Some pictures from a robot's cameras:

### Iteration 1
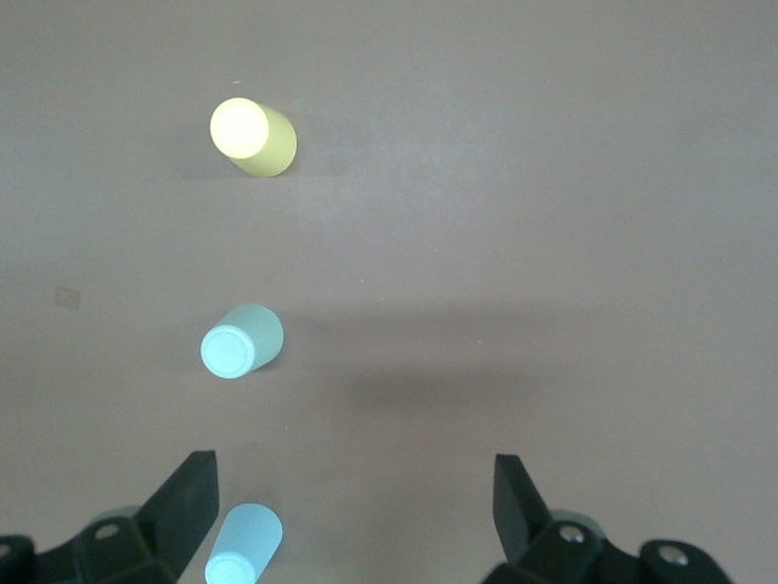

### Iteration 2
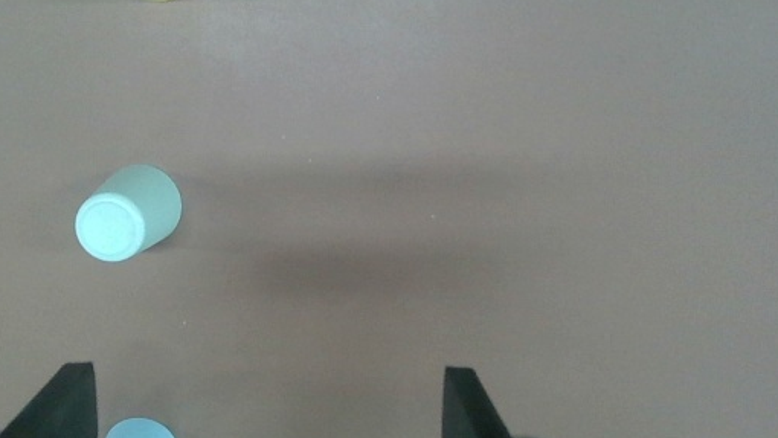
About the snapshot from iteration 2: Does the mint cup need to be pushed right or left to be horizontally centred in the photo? right
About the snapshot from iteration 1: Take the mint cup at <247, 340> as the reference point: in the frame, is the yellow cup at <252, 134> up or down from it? up
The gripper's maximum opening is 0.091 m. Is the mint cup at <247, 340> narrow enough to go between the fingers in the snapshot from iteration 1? yes
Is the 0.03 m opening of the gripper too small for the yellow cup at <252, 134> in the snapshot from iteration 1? yes
